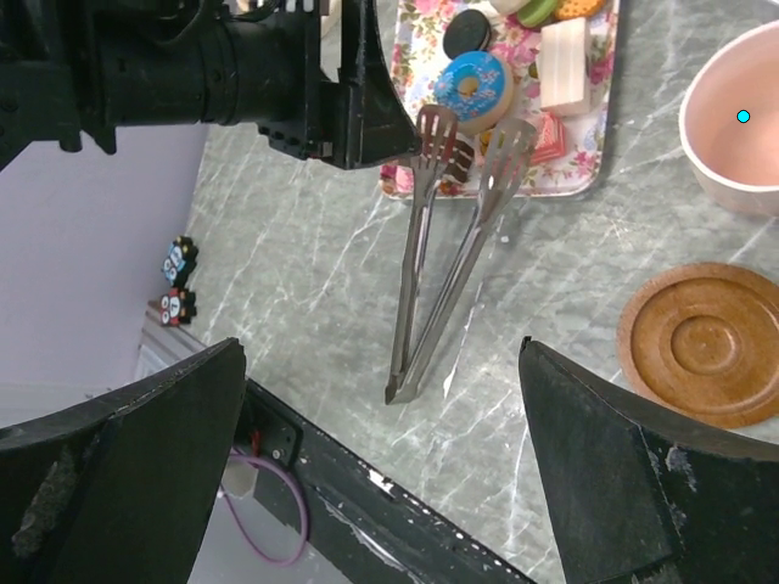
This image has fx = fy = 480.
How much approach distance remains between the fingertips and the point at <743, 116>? Roughly 0.201 m
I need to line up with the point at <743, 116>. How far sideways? 0.226 m right
